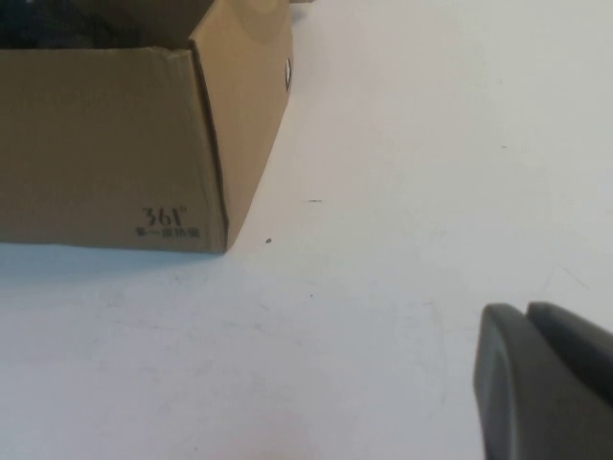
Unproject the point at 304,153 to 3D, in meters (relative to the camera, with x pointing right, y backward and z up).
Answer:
(0.004, -0.411, 0.059)

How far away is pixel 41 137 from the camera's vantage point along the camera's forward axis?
0.294 metres

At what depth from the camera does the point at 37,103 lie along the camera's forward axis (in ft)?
0.917

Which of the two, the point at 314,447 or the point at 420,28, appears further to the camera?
the point at 420,28

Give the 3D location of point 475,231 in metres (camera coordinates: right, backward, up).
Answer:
(0.104, -0.338, 0.003)

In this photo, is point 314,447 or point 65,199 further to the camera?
point 65,199

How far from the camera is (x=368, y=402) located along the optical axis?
255mm

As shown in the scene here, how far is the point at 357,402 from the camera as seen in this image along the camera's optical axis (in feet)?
0.839

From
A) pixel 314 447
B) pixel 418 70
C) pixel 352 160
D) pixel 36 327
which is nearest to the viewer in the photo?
pixel 314 447

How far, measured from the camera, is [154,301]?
309 mm

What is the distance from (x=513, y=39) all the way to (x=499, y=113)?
0.144 meters

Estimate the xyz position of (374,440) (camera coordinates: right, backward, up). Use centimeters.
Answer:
(3.2, -24.2, -8.5)

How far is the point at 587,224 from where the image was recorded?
0.337m

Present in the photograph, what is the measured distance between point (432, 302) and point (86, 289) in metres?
0.187

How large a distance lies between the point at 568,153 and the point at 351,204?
0.510ft

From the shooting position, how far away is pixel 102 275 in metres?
0.327

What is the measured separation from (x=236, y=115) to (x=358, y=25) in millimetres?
325

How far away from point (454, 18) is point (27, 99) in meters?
0.450

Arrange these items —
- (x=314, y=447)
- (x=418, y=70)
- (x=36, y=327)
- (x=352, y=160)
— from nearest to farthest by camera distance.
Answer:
(x=314, y=447), (x=36, y=327), (x=352, y=160), (x=418, y=70)

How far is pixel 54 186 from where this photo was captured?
317 millimetres

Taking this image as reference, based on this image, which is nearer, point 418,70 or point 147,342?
point 147,342

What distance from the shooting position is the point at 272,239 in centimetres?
34.3
